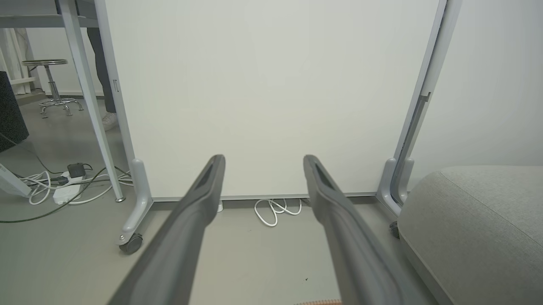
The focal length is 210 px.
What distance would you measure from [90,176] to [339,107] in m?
1.221

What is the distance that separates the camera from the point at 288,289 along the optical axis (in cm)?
57.2

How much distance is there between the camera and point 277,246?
0.699m

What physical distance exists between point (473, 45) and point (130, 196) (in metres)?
1.422

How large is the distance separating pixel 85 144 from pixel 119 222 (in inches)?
40.58

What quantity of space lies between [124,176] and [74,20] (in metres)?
0.696

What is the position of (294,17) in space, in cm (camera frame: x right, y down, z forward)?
(6.5, -36.5, 58.2)

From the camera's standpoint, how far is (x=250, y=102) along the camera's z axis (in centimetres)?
67.0

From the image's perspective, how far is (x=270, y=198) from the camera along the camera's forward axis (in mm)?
830

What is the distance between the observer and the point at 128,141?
0.688 metres

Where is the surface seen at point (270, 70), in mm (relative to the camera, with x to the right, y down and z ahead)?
(-4, -230, 636)

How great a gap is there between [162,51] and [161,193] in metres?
0.503

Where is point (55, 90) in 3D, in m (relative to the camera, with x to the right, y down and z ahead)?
(-2.435, -0.629, 2.223)

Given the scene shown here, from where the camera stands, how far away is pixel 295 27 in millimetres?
593

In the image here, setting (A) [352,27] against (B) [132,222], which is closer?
(A) [352,27]

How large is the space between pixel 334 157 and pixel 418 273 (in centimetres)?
42.4

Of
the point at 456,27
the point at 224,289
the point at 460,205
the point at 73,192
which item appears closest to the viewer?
the point at 460,205

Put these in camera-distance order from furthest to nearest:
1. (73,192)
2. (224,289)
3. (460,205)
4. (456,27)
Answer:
(73,192)
(456,27)
(224,289)
(460,205)

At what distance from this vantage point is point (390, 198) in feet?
2.760

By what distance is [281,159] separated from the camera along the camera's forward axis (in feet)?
2.513

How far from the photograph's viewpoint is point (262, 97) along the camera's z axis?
0.667 metres

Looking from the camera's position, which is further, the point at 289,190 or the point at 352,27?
the point at 289,190

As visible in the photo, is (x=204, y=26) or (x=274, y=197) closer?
(x=204, y=26)
